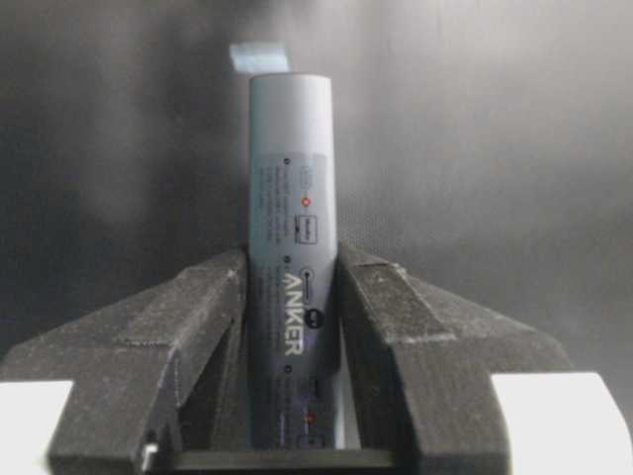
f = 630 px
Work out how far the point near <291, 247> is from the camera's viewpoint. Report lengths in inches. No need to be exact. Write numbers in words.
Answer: five inches
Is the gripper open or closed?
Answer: Partly closed, around an object.
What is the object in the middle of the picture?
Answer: It is a slim, pale grey item with rounded sides and printed Anker branding.
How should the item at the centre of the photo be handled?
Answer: It should be held gently by its sides and kept from being dropped, crushed or made wet.
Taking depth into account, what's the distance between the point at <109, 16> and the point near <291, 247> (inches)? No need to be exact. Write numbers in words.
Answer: three inches
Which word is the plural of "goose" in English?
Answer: Geese.
